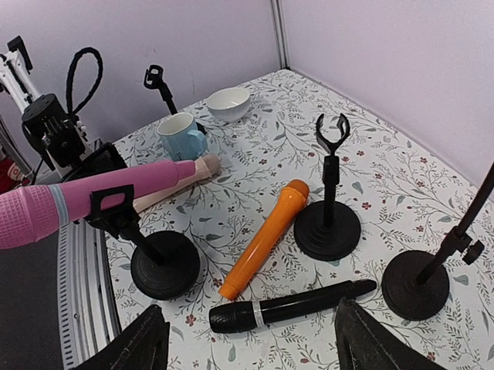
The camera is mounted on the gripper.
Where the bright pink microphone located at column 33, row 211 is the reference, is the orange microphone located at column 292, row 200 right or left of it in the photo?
right

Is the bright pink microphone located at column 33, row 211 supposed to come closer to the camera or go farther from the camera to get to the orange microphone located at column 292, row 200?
farther

